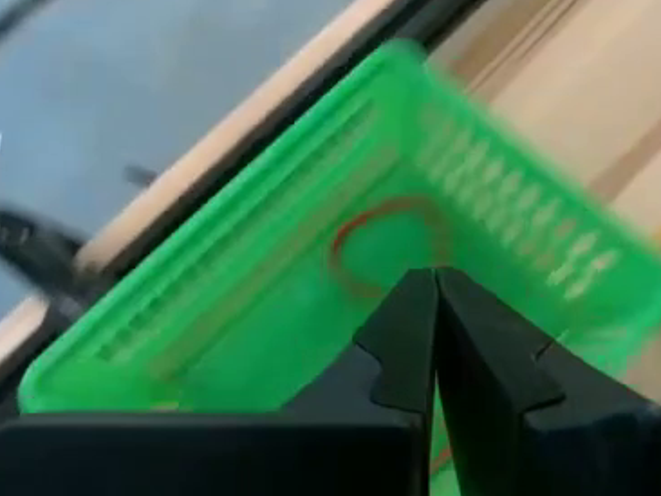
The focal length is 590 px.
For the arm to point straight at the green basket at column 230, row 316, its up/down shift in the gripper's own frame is 2.3 inches down.
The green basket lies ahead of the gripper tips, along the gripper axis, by 3.5 inches.
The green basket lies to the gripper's left.
